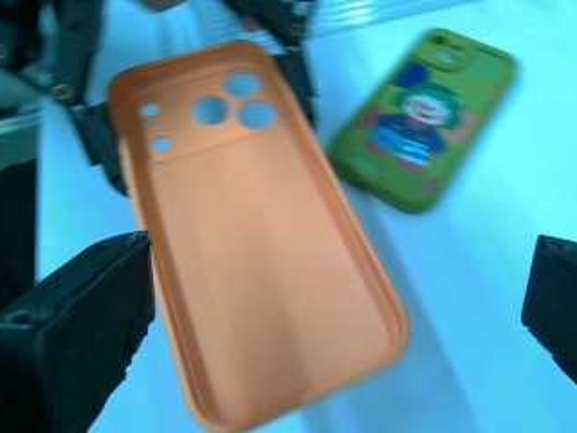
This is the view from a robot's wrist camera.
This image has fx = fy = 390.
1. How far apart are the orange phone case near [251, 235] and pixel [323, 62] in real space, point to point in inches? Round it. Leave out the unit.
8
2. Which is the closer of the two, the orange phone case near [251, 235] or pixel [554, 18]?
orange phone case near [251, 235]
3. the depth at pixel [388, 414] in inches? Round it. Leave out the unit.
7
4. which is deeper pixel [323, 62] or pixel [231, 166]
pixel [323, 62]
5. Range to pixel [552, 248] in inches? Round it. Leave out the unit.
3
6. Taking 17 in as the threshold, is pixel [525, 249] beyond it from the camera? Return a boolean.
False
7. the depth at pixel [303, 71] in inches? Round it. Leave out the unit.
7
